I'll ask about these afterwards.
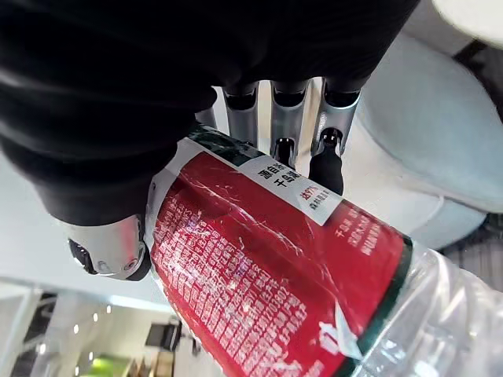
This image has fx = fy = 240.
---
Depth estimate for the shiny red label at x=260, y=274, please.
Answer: 7.0 centimetres
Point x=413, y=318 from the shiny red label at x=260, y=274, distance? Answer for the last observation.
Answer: 4.0 centimetres
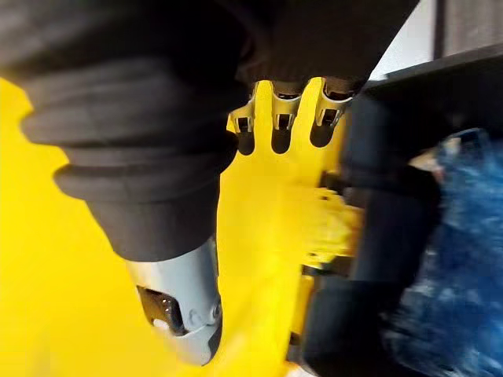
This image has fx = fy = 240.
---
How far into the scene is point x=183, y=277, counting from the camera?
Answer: 6.8 centimetres
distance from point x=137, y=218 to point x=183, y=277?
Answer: 2.2 centimetres
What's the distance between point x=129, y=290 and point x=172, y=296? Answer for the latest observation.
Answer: 15.3 centimetres
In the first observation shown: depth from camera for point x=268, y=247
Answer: 7.3 centimetres
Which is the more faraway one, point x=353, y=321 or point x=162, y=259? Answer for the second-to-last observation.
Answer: point x=162, y=259
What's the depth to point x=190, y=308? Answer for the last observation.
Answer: 7.1 centimetres
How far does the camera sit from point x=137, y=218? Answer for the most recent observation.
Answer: 6.0 centimetres
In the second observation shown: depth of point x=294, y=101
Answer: 15.4 centimetres
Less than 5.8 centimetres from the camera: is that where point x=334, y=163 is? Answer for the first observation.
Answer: no
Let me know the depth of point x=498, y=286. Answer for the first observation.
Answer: 53.2 centimetres
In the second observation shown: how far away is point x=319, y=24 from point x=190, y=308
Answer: 8.7 centimetres
